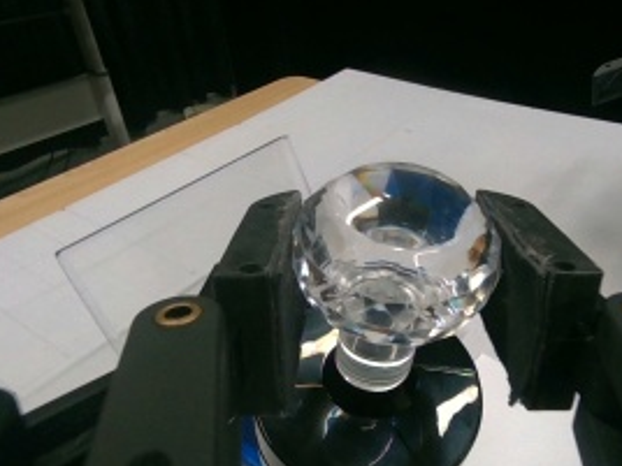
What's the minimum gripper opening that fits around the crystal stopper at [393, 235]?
About 35mm across.

